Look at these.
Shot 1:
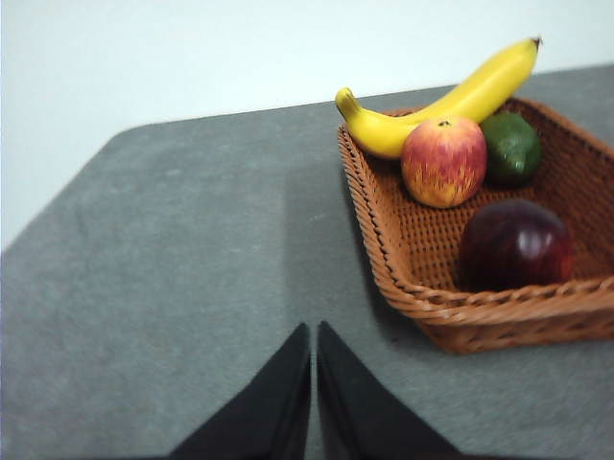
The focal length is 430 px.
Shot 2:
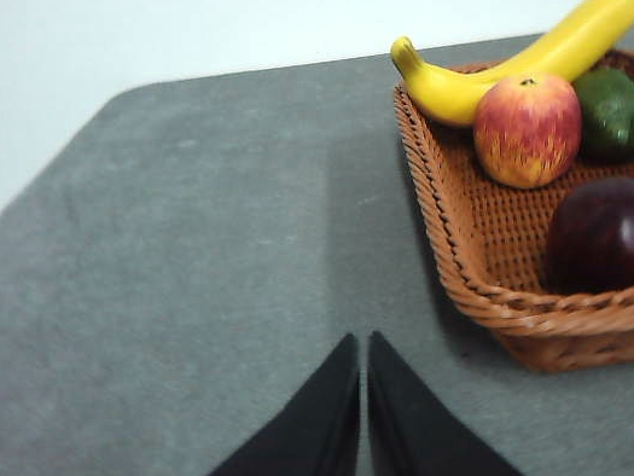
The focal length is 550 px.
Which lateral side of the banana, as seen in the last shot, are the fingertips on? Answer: left
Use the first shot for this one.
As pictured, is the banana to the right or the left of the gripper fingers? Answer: right
